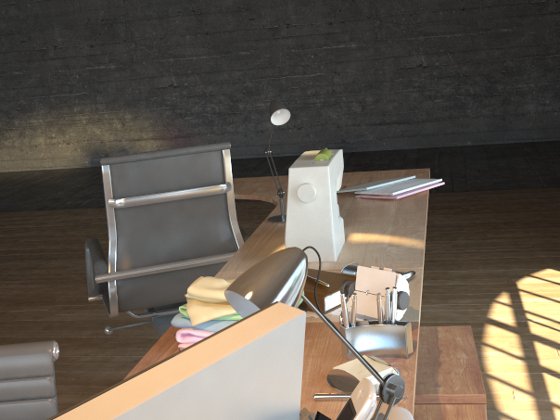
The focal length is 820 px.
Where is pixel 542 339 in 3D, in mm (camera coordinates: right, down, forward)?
(1093, 534, 3528)

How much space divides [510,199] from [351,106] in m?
3.69

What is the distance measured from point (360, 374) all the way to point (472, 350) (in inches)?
24.6

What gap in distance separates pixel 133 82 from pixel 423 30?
3.56 m

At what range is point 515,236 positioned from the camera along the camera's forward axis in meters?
5.13

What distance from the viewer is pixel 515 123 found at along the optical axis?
923 cm

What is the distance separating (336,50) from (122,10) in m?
2.68

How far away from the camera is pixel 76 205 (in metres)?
7.84

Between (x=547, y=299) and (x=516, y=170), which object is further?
(x=516, y=170)

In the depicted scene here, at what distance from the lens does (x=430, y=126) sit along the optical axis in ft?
30.9

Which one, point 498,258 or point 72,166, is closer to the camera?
point 498,258

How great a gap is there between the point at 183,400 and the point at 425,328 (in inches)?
65.0

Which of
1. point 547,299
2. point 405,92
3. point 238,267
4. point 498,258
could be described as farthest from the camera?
point 405,92

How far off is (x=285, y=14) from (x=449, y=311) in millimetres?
6202

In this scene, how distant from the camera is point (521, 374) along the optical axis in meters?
3.22

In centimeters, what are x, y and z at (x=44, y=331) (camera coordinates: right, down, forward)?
(-118, 60, 414)

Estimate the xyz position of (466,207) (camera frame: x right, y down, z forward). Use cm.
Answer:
(135, -3, 602)

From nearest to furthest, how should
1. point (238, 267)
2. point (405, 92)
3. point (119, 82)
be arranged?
point (238, 267), point (405, 92), point (119, 82)

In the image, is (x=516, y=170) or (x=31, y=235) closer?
(x=31, y=235)

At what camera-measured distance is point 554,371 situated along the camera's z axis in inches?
127

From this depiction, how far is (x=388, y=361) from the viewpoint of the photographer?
5.15ft

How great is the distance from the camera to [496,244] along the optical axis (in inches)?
197

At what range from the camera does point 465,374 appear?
1.89 meters
